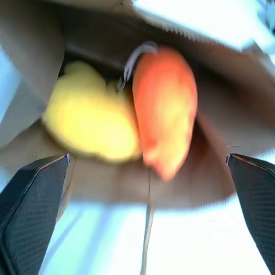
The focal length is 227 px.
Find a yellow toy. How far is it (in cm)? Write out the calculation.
Pixel: (89, 122)
Edges: (75, 153), (116, 92)
Size in the image = sqrt((116 - 75)^2 + (153 - 92)^2) = 73 px
True size ≈ 5.8 cm
Distance = focal length * true size / size in the image = 227 * 5.8 / 73 = 18.0 cm
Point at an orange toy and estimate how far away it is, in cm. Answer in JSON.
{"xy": [166, 109], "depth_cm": 15.8}
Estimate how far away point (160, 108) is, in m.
0.158
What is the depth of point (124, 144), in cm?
17.0
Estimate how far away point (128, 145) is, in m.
0.171
